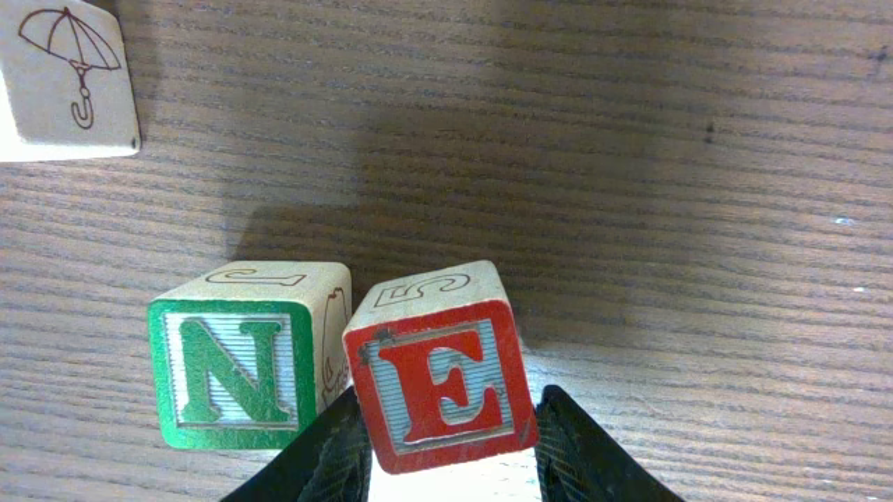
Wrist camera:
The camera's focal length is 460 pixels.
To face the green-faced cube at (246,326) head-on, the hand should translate thirty-five millimetres to the left and twenty-six millimetres up.
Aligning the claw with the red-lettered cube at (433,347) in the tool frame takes two millimetres to the left and twenty-two millimetres up.
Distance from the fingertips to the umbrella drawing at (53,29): one hundred three millimetres.
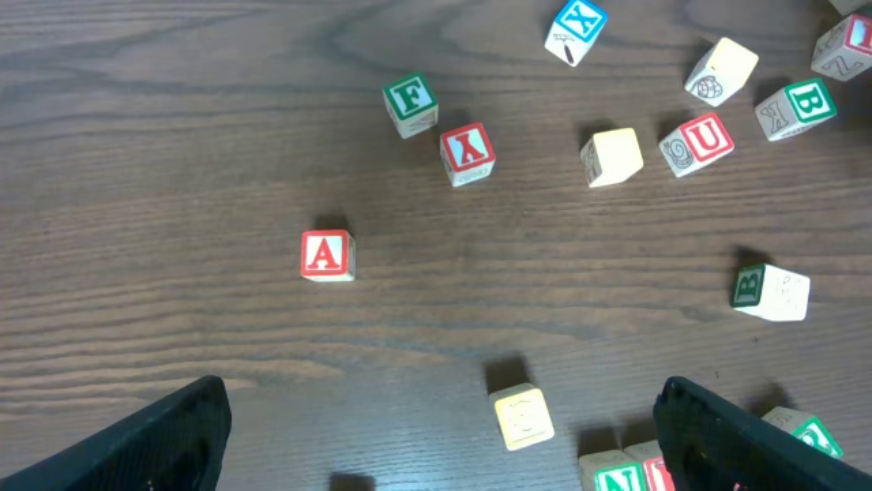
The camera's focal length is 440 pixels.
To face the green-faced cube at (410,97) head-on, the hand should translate nineteen millimetres to the left and thirty millimetres up.
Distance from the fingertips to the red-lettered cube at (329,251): two hundred seven millimetres.
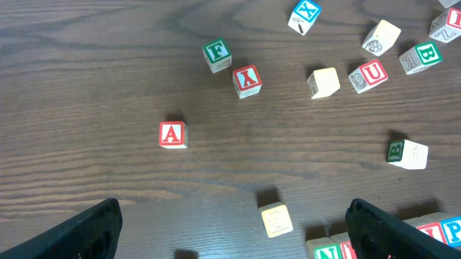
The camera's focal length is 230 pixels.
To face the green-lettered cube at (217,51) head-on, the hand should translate twenty millimetres to the left and twenty-nine millimetres up.
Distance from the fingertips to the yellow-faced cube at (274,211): one hundred ninety-four millimetres.
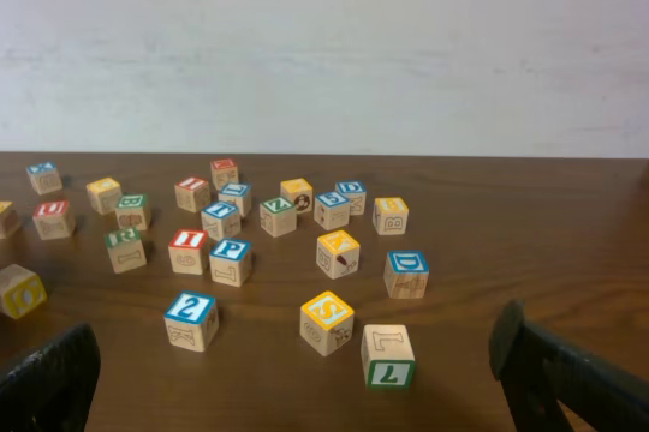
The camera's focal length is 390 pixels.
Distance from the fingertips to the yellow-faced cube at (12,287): three hundred ten millimetres.
